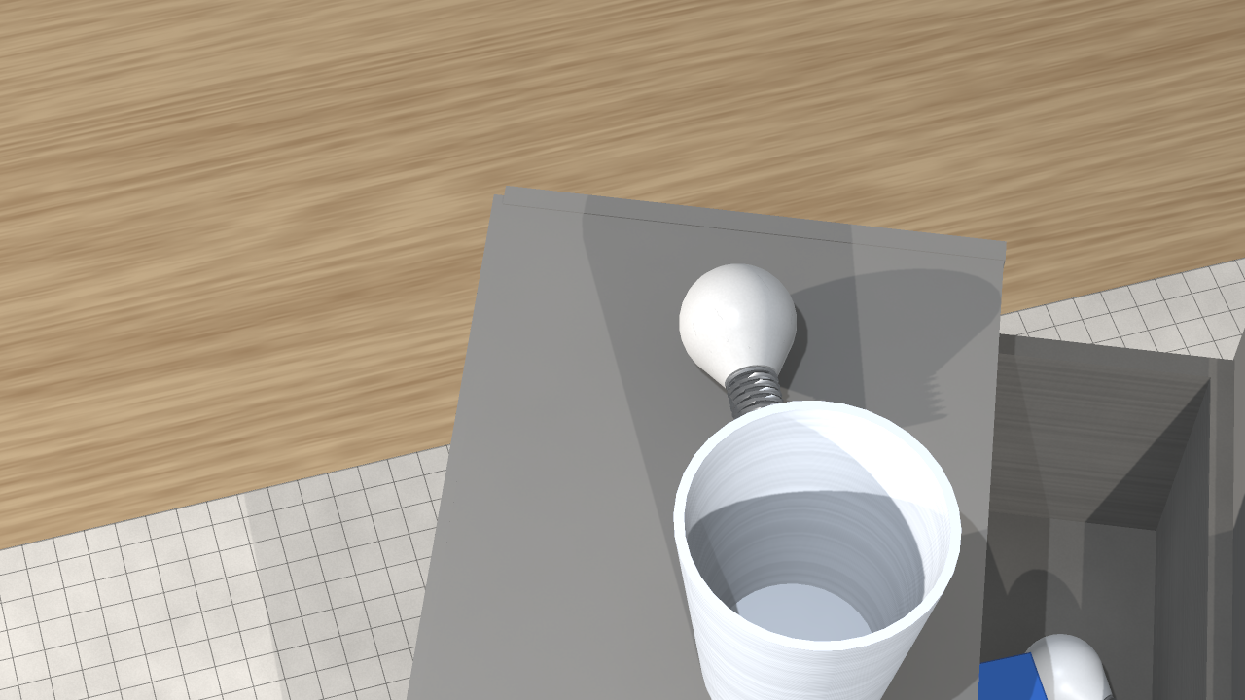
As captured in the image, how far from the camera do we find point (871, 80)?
2672 mm

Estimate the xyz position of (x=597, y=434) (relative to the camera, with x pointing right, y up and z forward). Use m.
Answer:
(-0.008, -0.027, 0.968)

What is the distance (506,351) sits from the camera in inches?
38.73

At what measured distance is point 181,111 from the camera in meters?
2.632

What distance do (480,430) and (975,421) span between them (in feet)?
0.519

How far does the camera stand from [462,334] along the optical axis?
8.250 feet

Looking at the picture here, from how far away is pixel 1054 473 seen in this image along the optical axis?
1091 mm

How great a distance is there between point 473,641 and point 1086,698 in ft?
0.797

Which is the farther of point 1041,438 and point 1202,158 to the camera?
point 1202,158

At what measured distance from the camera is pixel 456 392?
2.484m

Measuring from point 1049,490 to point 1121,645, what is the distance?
0.200 ft

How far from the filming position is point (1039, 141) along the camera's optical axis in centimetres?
264.1

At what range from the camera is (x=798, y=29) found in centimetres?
270.1

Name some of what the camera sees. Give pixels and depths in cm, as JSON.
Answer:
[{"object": "bulb", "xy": [740, 332], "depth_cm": 95.1}]

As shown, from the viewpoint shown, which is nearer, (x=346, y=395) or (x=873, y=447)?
(x=873, y=447)

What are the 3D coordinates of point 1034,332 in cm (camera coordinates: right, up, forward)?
(20.5, 0.9, 151.7)

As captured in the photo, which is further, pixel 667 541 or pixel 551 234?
pixel 551 234

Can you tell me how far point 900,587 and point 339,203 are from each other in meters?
1.725
